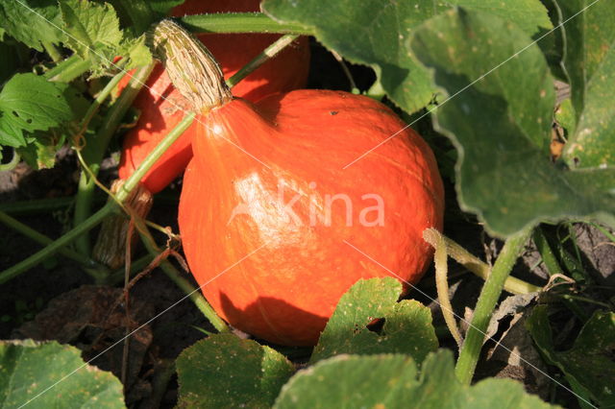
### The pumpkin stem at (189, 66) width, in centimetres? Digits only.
3.2

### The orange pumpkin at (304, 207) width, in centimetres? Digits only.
18.2

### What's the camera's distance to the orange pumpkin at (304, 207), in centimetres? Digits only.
82.3

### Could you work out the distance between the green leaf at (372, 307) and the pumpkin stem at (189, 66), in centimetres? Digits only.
20.1

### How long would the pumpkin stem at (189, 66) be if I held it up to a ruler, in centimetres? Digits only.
6.9

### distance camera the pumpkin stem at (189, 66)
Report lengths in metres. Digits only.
0.809

